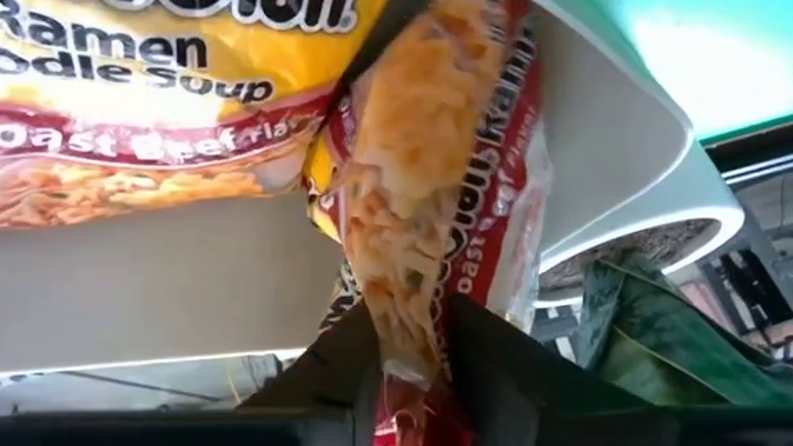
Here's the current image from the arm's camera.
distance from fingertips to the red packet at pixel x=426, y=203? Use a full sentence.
The separation between the fingertips and the red packet at pixel x=426, y=203 measures 3.0 cm.
